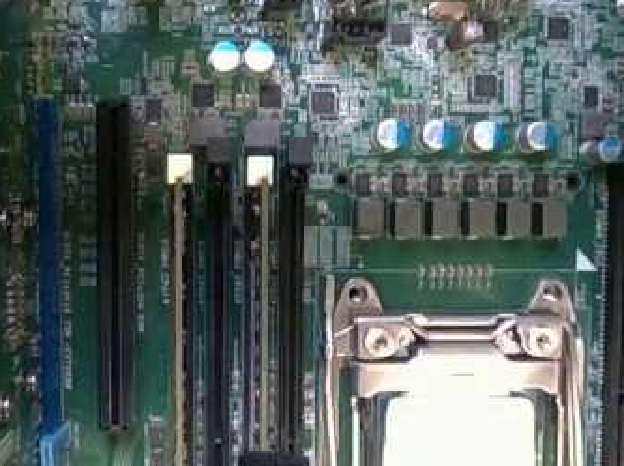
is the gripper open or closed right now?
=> can't tell, no gripper clearly in view
The board @ 463,17 — depth?
=> Measured from the camera, the board @ 463,17 is 21.4 centimetres away.
Tell me how far into the scene the spot at 450,337 sits, measured from the camera.
=> The estimated depth of the spot at 450,337 from the camera is 21.3 centimetres.
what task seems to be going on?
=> probably some kind of computer assembly or repair work, but no action is clearly visible.
What's the range from the camera to the socket @ 454,431?
=> The depth of the socket @ 454,431 is 21.0 centimetres.
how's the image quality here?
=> it's a bit soft and grainy, with the shiny metal parts and pale clips blown out.
Give the depth of the spot at 375,300 relative to the camera.
=> From the viewpoint of this photo, the spot at 375,300 is 21.1 centimetres away.
